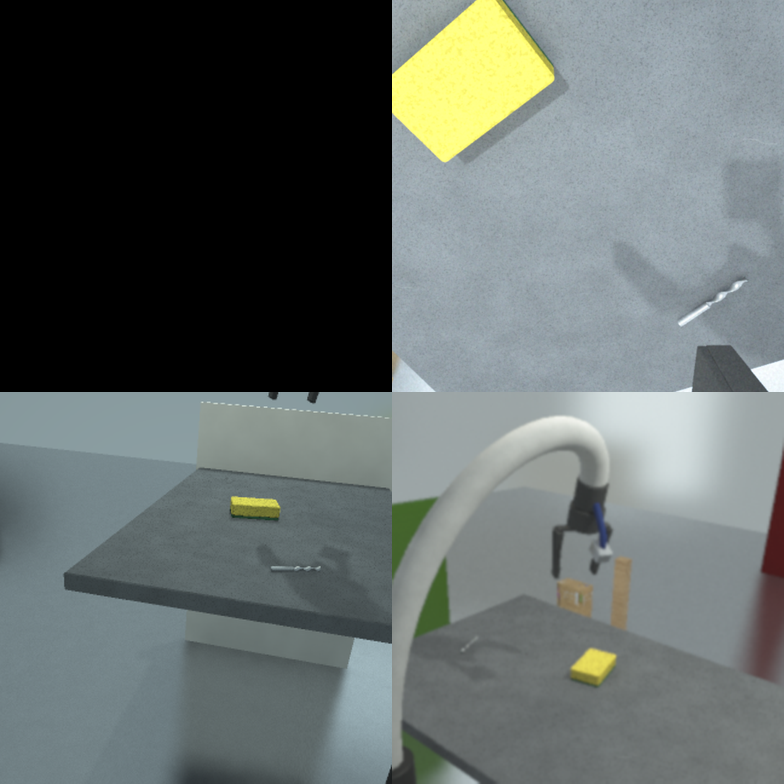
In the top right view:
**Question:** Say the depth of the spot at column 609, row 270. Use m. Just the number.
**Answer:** 0.431

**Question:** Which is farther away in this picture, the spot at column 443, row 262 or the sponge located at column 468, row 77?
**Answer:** spot at column 443, row 262

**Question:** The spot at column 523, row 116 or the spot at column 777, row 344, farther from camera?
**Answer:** spot at column 777, row 344

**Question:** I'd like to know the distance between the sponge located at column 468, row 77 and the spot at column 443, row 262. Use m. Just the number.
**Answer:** 0.200

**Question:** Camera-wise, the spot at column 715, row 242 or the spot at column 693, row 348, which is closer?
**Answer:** spot at column 715, row 242

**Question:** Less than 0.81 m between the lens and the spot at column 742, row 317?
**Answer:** yep

